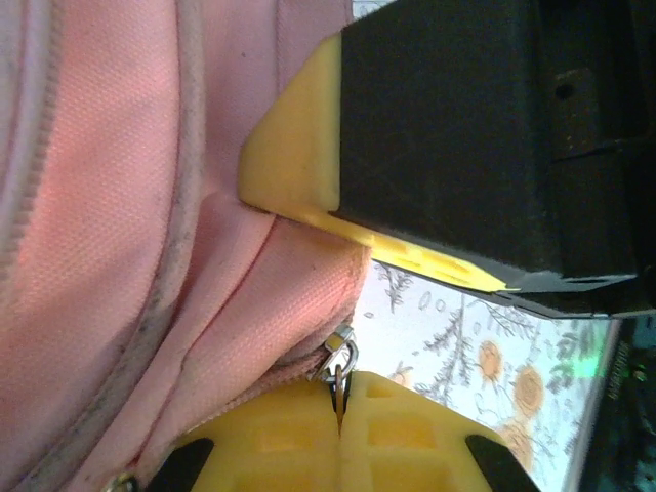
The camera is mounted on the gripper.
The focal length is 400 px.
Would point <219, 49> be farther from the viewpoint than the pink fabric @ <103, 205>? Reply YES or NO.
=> YES
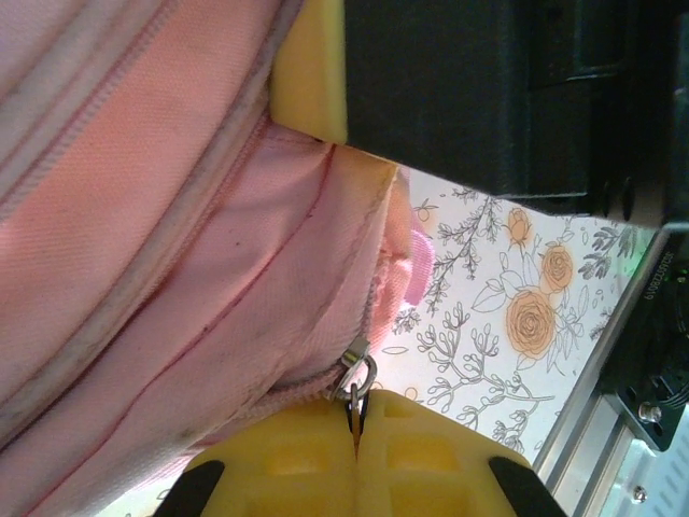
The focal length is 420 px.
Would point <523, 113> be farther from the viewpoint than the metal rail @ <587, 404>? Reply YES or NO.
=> NO
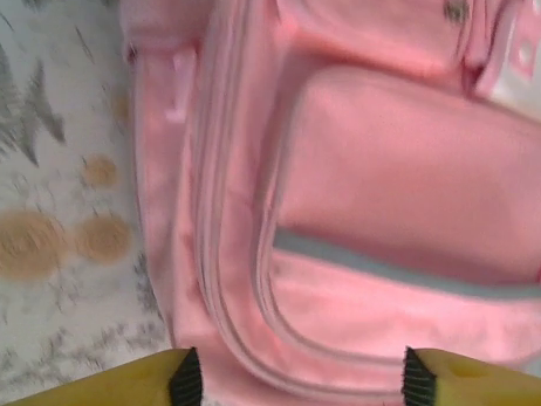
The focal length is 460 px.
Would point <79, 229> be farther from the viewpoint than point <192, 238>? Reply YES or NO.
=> YES
